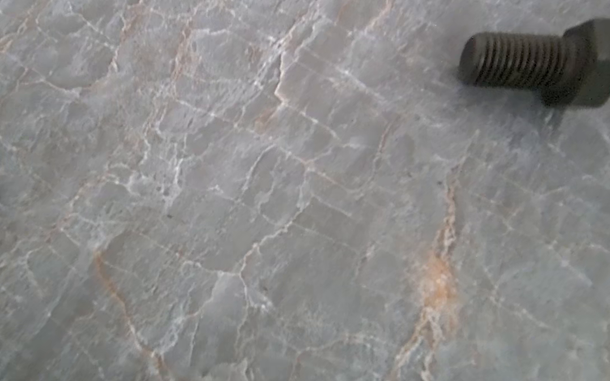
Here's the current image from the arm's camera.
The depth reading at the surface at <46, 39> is 12.3 centimetres.
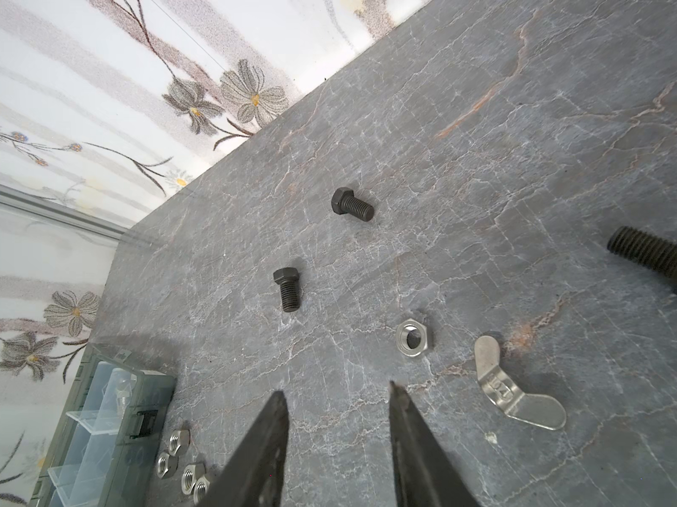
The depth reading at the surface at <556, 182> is 19.0 centimetres.
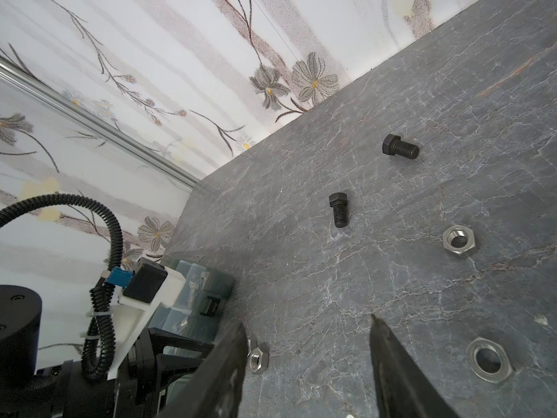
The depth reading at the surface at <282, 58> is 48.2 centimetres.
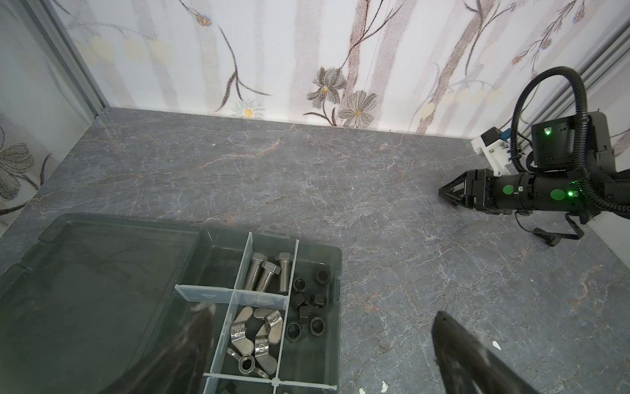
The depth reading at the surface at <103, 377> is 23.2 centimetres.
